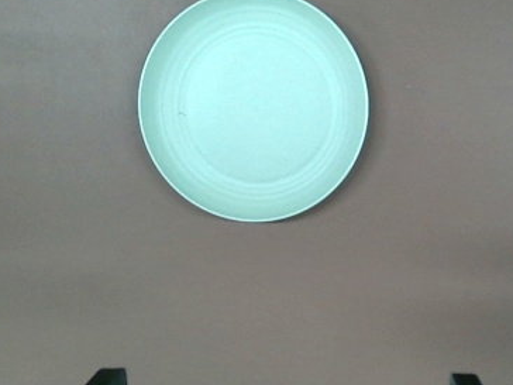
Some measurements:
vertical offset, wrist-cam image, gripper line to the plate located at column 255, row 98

up: 10.1 cm

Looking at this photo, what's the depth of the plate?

54.7 cm

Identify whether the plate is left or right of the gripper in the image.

left

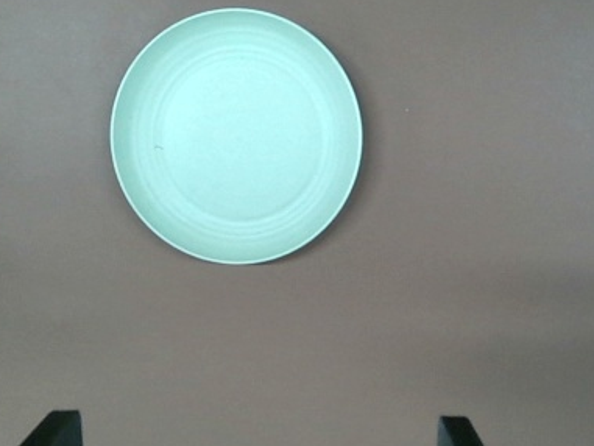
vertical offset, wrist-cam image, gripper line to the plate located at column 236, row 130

up: 8.4 cm

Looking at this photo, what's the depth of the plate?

55.1 cm

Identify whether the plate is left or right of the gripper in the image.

left

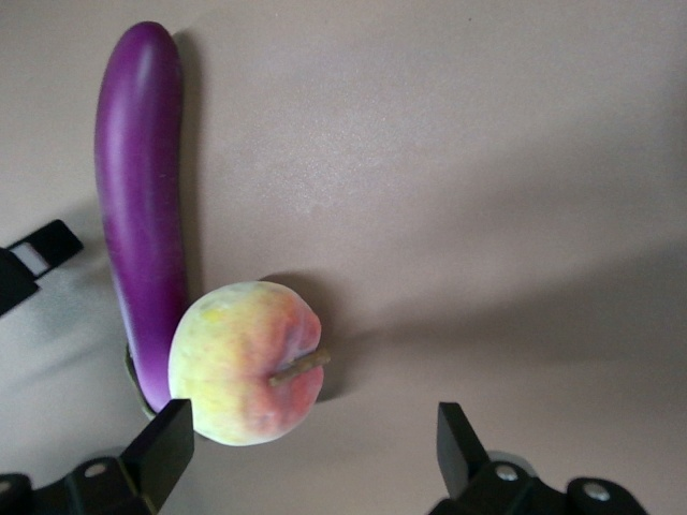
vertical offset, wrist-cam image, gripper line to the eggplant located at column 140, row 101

up: 13.2 cm

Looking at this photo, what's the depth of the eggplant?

20.3 cm

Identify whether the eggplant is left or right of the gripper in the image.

left

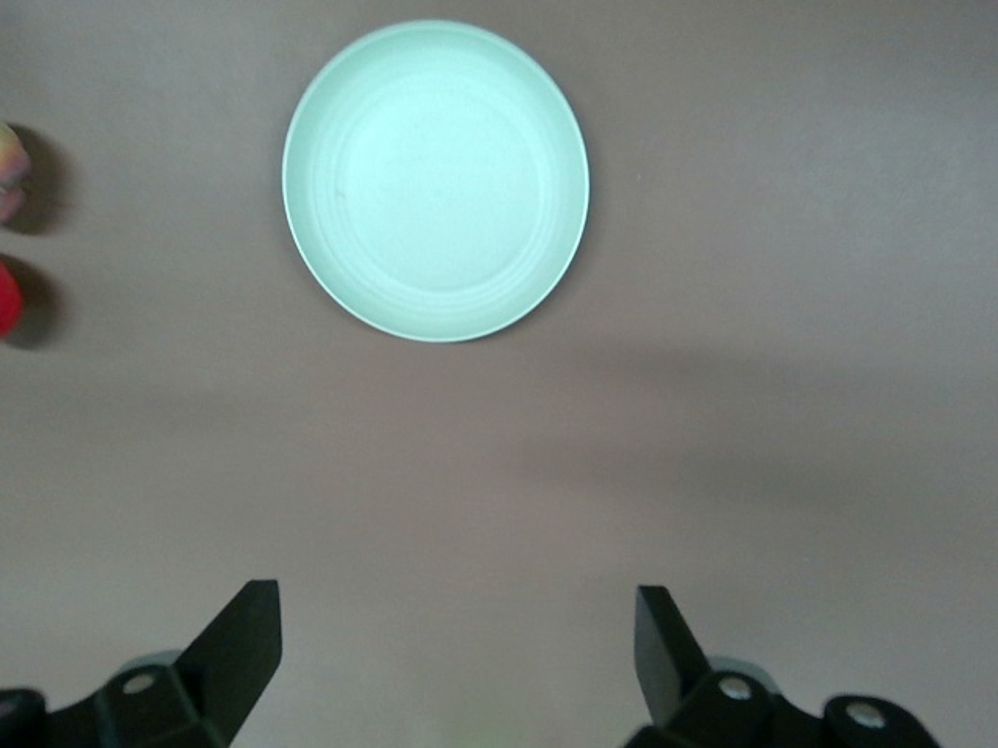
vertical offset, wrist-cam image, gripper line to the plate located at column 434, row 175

up: 17.7 cm

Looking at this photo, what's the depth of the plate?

45.7 cm

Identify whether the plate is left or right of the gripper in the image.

left

